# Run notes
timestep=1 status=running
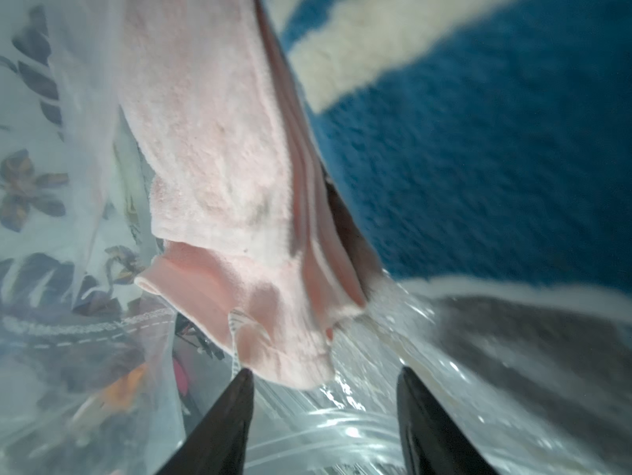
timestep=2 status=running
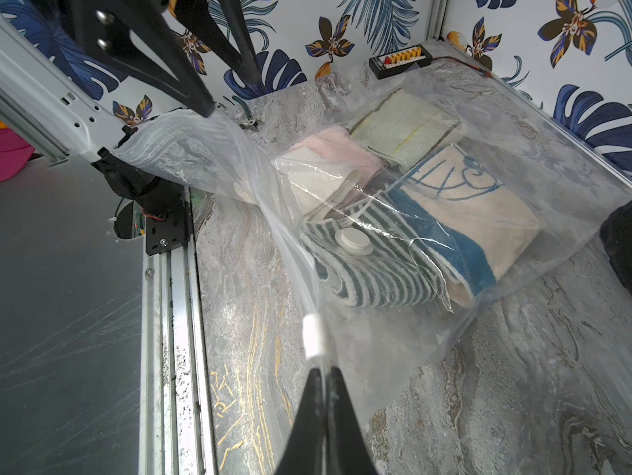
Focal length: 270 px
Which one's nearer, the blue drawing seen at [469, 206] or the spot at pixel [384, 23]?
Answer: the blue drawing seen at [469, 206]
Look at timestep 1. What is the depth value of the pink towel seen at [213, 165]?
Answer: 4.2 inches
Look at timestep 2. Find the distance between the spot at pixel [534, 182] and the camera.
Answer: 17.6 inches
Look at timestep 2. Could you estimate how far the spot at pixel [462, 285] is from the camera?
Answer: 13.6 inches
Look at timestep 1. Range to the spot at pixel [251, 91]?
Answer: 3.0 inches
